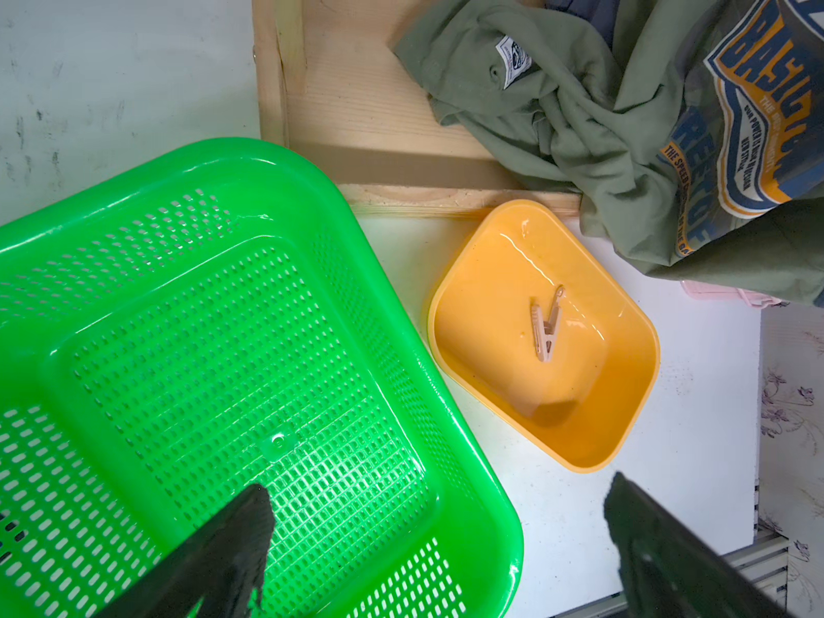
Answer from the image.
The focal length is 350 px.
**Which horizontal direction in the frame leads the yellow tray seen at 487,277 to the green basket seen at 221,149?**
Left

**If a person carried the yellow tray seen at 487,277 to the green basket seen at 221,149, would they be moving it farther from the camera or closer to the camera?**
Closer

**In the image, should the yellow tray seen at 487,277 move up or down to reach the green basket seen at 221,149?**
Up

